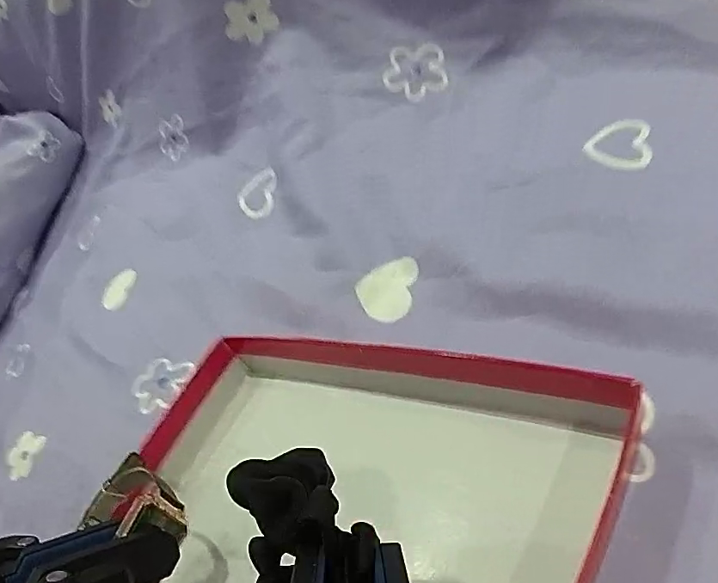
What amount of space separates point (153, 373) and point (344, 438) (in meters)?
0.154

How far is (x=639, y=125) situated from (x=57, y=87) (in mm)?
628

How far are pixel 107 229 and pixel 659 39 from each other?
0.488m

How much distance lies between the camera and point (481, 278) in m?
0.246

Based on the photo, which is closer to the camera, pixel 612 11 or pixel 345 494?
pixel 345 494

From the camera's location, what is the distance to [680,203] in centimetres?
20.6

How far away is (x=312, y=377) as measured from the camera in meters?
0.254

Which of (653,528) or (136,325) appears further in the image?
(136,325)

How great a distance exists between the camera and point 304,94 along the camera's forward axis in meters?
0.367

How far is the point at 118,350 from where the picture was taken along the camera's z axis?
351 mm

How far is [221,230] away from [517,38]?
0.244m

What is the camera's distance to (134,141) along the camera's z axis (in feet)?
1.644

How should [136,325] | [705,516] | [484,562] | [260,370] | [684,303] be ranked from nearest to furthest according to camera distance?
[705,516], [484,562], [684,303], [260,370], [136,325]

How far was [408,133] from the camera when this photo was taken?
322 mm

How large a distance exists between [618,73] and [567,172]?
86 millimetres

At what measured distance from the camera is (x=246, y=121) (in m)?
0.403

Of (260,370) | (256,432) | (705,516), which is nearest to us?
(705,516)

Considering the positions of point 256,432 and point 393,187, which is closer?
point 256,432

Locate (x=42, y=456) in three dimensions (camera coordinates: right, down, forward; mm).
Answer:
(-225, 105, 313)

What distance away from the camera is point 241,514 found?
0.216m

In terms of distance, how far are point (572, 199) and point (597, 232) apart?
2.5 cm

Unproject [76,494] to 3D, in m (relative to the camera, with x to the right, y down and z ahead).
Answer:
(-0.173, 0.114, 0.270)

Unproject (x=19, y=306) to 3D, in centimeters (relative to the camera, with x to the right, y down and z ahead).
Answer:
(-39.1, -0.4, 52.7)
